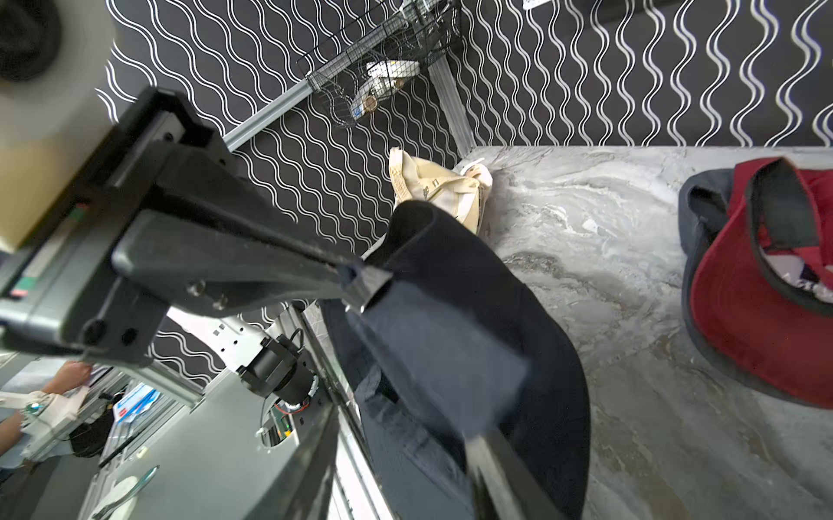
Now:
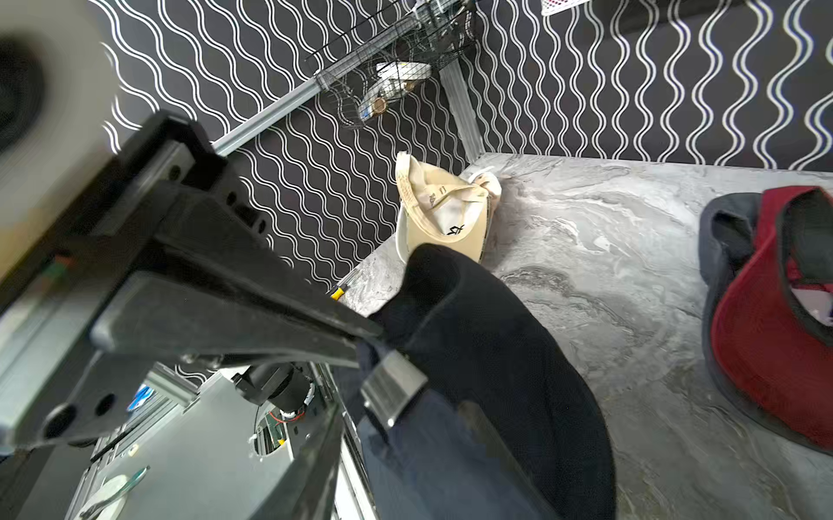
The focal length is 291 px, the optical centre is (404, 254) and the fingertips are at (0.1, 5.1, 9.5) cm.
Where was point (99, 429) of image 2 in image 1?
[127, 358]
